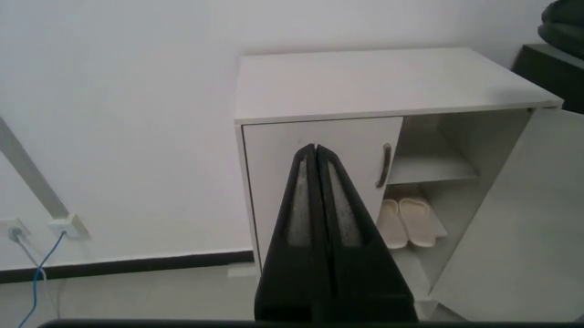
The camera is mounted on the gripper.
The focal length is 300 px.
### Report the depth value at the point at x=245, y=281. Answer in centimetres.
approx. 99.4 centimetres

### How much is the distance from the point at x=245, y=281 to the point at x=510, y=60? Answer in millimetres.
approx. 949 millimetres

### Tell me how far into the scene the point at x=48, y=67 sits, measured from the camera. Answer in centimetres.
approx. 58.9 centimetres

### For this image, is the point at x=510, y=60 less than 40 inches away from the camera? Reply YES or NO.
YES

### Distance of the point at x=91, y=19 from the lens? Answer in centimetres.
approx. 54.5 centimetres

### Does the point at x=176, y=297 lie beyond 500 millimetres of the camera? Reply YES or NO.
YES

